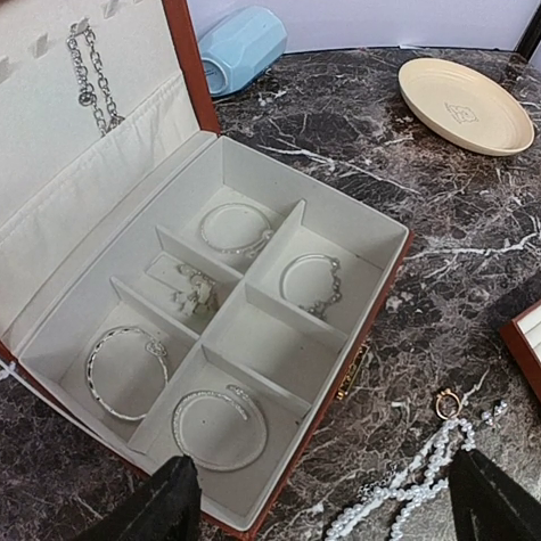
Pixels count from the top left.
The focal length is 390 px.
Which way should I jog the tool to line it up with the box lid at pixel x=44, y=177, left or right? Left
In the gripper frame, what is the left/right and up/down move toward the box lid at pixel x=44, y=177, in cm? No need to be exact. 16 cm left / 6 cm up
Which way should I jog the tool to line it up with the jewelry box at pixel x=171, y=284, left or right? Left
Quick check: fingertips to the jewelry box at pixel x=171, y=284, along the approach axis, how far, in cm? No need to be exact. Approximately 19 cm
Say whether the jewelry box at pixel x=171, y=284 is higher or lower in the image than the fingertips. Higher
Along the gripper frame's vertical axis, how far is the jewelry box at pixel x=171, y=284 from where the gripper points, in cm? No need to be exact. 4 cm down
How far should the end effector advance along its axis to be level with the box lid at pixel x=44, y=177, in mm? Approximately 130 mm
